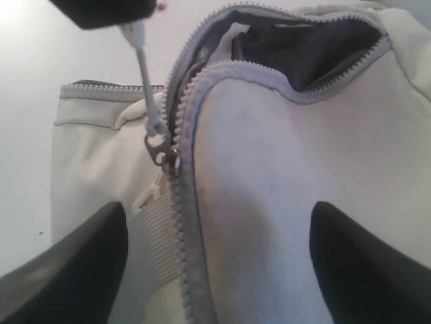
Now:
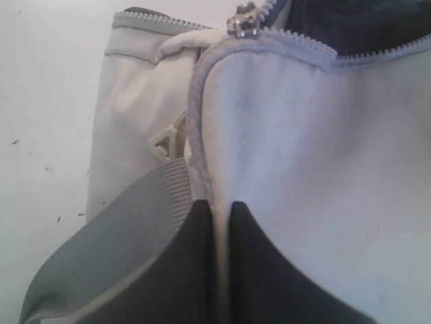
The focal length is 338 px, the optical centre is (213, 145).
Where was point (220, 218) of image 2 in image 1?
moved
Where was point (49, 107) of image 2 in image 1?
out of view
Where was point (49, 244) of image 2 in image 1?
out of view
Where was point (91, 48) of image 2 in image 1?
[21, 129]
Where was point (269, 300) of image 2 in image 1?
on the gripper
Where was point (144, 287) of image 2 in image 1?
on the gripper
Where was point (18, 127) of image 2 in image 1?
out of view
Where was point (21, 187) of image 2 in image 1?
out of view
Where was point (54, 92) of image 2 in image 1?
out of view
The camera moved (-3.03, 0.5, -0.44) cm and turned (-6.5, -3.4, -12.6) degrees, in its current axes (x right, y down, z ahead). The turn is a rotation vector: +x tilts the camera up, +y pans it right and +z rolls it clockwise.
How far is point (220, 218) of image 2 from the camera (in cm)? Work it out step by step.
Match in image 1: it moved, so can't triangulate
Estimated depth ~ 10.3 cm
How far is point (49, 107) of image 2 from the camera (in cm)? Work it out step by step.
Match in image 1: out of view, so can't triangulate
Estimated depth ~ 28.9 cm
